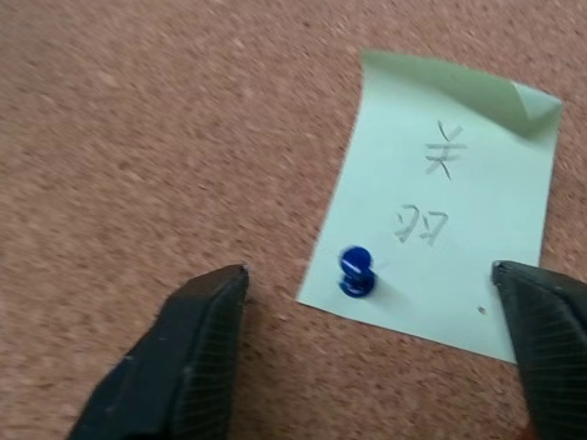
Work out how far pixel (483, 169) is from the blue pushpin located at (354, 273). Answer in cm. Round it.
5 centimetres
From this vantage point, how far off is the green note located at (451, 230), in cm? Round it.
12 centimetres
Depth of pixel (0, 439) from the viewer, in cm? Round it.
9 centimetres
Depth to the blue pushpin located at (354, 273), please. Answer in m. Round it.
0.10 metres
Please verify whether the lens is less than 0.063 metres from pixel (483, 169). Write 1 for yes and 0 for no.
0
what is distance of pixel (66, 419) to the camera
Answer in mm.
97 millimetres
